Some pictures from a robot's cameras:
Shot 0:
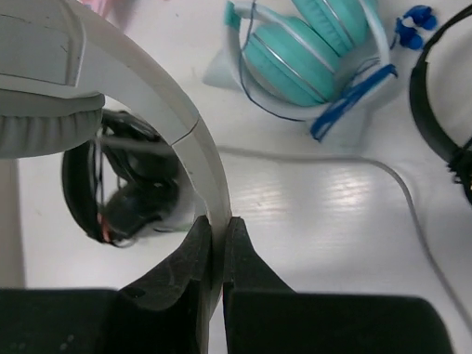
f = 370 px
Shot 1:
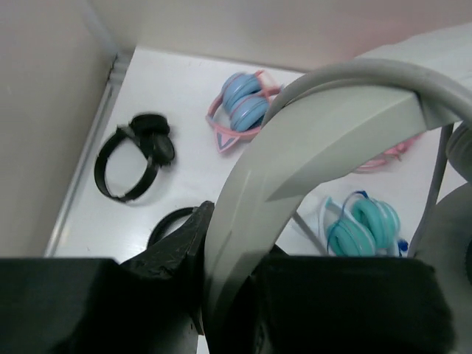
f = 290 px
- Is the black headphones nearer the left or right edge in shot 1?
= left
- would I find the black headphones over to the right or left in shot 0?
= left
